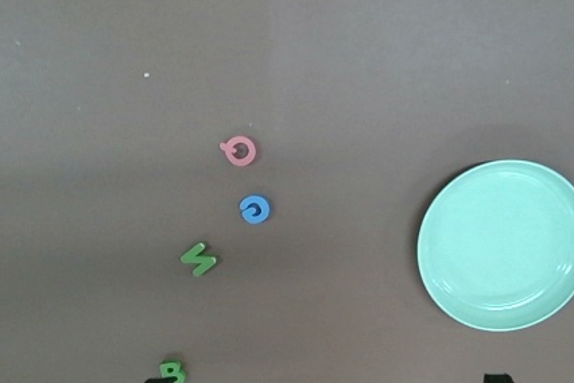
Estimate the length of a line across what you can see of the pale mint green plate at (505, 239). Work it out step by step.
True size: about 19.5 cm
Edges: (505, 161), (505, 329)
Apparent size = 329 - 161 = 168 px
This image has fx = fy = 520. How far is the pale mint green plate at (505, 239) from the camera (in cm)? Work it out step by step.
Depth = focal length * true size / apparent size = 520 * 19.5 / 168 = 60.4 cm
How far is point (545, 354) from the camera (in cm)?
63.1
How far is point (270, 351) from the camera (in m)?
0.616
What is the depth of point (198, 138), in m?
0.565
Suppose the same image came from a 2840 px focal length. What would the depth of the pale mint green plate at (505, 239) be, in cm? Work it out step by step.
Depth = focal length * true size / apparent size = 2840 * 19.5 / 168 = 329.6 cm
